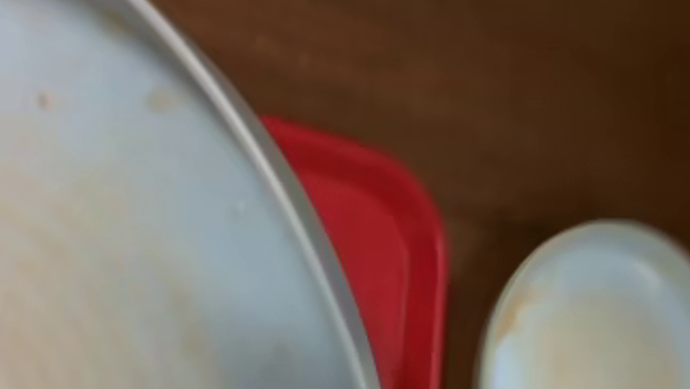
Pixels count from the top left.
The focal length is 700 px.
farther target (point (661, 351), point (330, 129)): point (661, 351)
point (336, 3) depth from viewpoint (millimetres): 362
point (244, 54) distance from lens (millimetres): 331
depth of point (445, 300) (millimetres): 337
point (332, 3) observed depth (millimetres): 360
